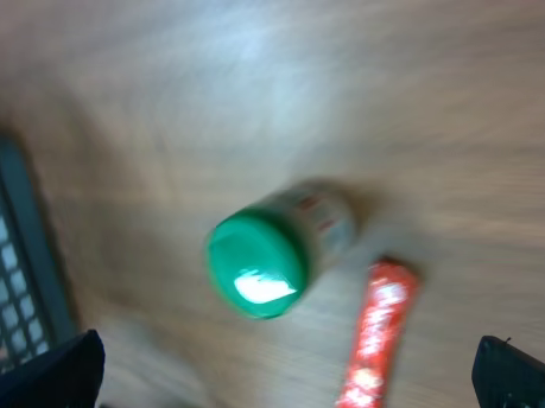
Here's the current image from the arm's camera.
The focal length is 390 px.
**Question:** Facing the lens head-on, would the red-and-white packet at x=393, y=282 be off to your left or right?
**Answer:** left

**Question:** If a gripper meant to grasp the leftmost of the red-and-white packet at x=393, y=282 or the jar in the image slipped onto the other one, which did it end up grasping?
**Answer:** the red-and-white packet

